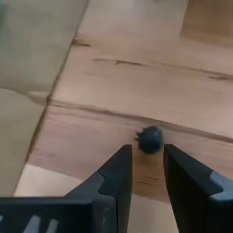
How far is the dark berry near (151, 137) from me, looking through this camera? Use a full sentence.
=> The camera is separated from the dark berry near (151, 137) by 11.6 cm.
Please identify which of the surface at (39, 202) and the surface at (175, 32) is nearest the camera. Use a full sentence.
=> When the surface at (39, 202) and the surface at (175, 32) are compared by distance to the camera, the closer is the surface at (39, 202).
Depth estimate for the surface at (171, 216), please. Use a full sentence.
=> The picture puts the surface at (171, 216) at a depth of 11.3 cm.
